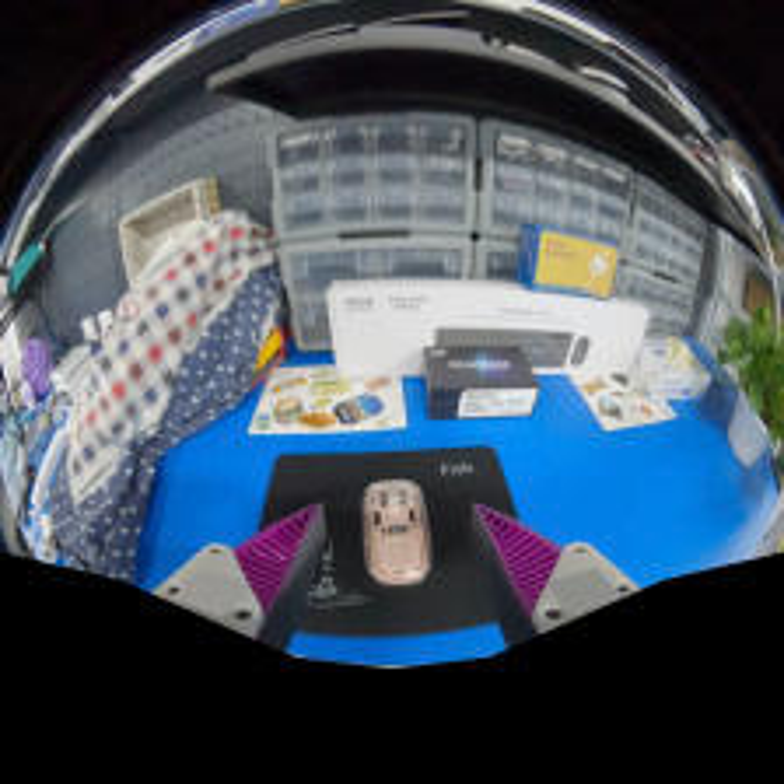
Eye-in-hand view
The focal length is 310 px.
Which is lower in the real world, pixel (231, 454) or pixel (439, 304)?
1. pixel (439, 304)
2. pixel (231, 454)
2.
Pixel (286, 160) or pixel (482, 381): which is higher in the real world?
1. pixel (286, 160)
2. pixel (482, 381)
1.
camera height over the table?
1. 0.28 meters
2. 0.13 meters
1.
